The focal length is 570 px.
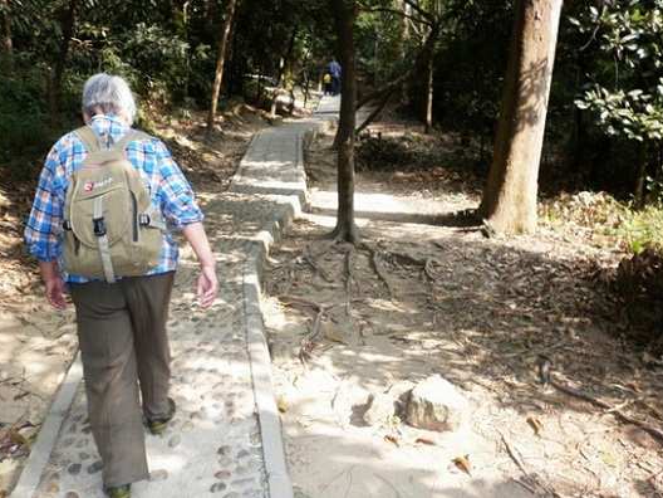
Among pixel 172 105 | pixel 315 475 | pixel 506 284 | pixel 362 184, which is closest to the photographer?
pixel 315 475

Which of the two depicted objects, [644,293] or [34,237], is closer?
[34,237]

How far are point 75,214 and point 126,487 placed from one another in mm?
1318

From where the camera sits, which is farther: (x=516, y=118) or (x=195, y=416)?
(x=516, y=118)

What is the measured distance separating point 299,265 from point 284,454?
10.9ft

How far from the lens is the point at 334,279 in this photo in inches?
240

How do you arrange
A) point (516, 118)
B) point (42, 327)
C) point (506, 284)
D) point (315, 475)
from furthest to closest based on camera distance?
point (516, 118) > point (506, 284) > point (42, 327) > point (315, 475)

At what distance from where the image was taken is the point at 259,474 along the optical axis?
2.91 m

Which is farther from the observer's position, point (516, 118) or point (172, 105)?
point (172, 105)

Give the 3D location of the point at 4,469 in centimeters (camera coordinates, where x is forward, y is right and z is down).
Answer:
(306, -176, 118)

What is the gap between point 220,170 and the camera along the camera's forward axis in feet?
38.1

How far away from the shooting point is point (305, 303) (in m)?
5.47

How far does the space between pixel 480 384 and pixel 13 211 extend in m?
4.95

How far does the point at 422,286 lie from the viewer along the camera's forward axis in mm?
5971

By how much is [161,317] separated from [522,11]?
20.2 ft

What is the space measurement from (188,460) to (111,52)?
10.5m

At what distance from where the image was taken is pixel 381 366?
4514 millimetres

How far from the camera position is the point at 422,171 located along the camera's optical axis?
1247 cm

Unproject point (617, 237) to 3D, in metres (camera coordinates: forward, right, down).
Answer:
(6.99, 3.48, -0.15)

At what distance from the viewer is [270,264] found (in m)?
6.40

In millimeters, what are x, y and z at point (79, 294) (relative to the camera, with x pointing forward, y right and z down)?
(2500, -1104, 201)

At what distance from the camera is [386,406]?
378 cm

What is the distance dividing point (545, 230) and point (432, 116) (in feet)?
39.2
